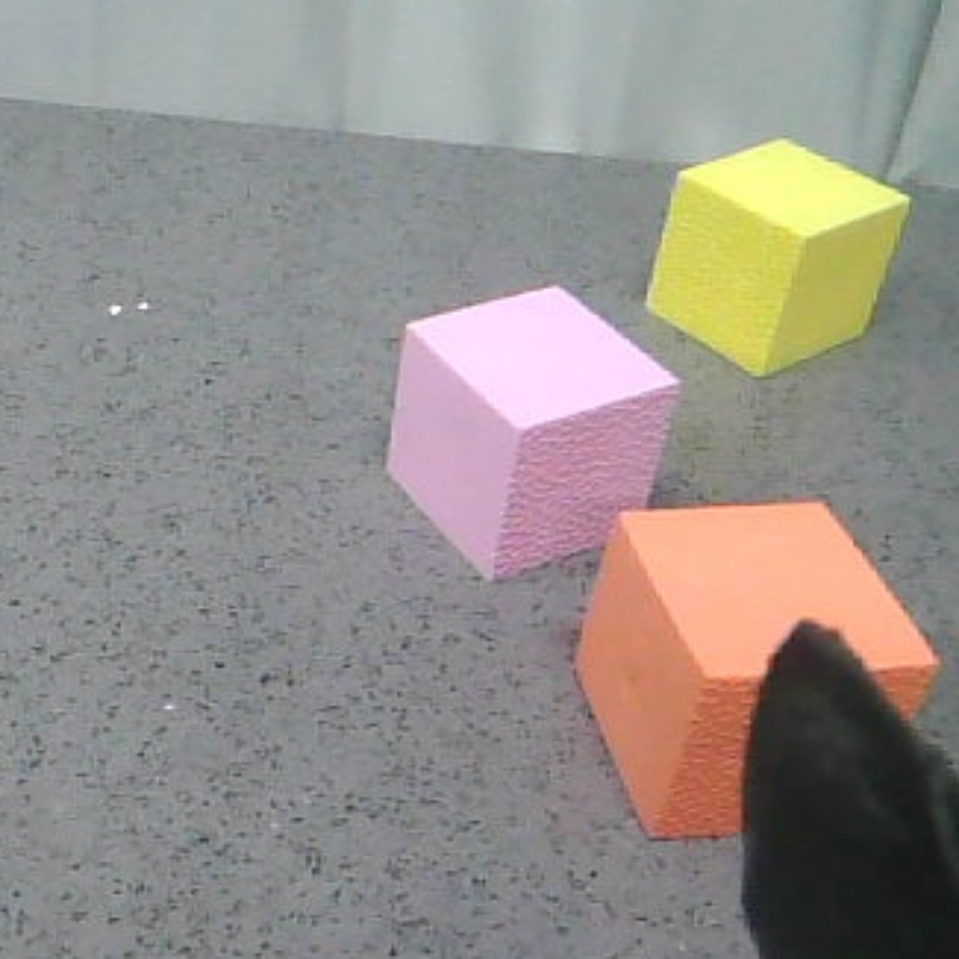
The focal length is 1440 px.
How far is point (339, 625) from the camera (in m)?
0.43
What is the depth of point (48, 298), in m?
0.57
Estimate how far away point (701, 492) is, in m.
0.49
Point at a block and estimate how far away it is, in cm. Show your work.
Position in the image: (530, 425)
Edge pixels: (425, 509), (616, 330)
Span in pixels = √((616 - 425)² + (509 - 330)²) = 262 px
Real span ≈ 8.2 cm
Depth = focal length · real span / span in pixels = 1440 · 8.2 / 262 = 45.1 cm
